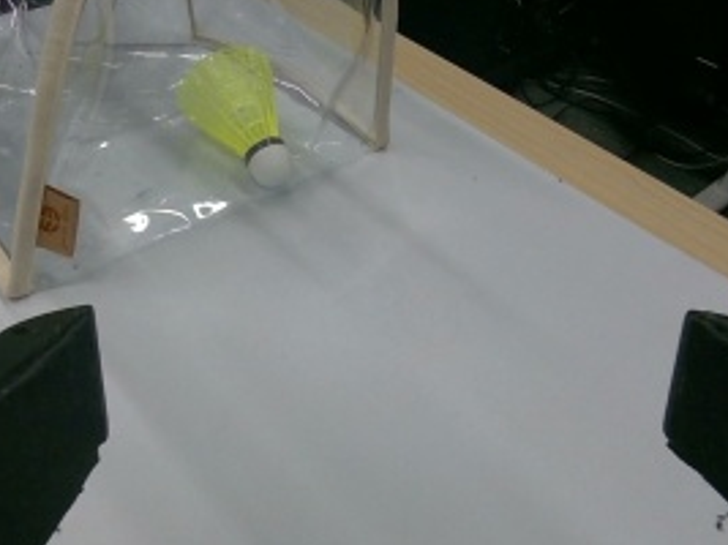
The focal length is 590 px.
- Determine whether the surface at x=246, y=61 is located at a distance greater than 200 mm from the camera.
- Yes.
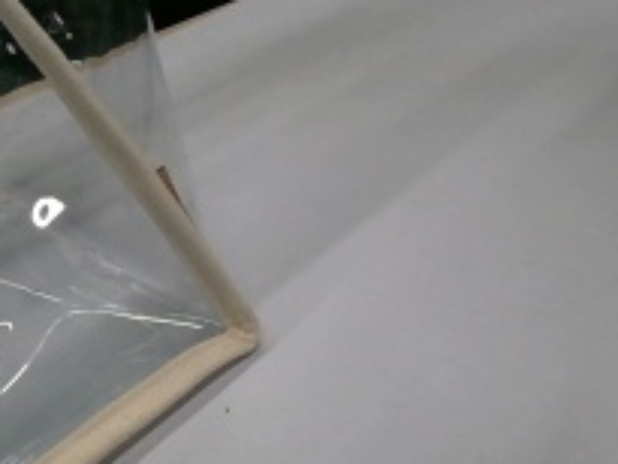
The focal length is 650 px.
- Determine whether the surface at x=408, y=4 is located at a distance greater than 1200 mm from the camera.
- No.
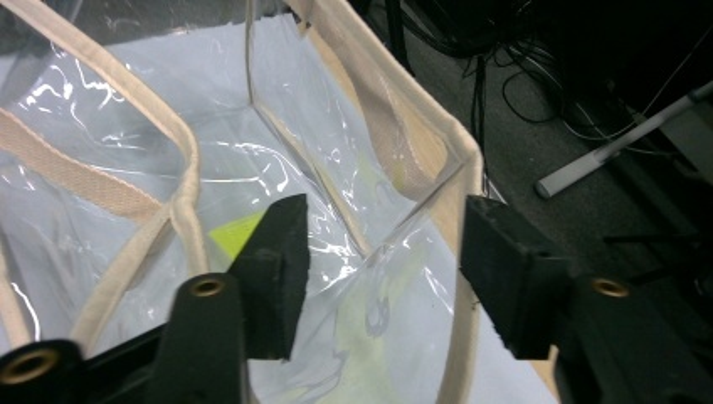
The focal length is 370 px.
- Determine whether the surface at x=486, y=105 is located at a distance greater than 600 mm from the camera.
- Yes.
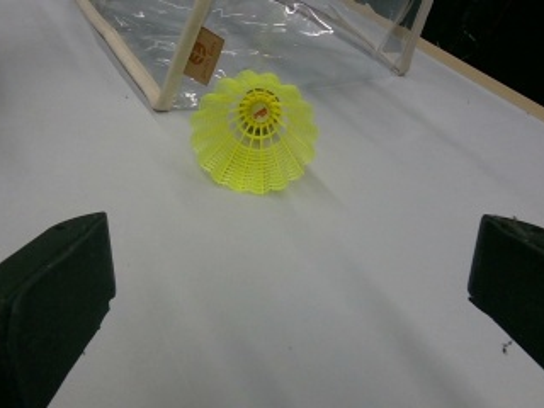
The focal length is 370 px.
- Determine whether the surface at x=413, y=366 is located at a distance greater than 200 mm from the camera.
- No.
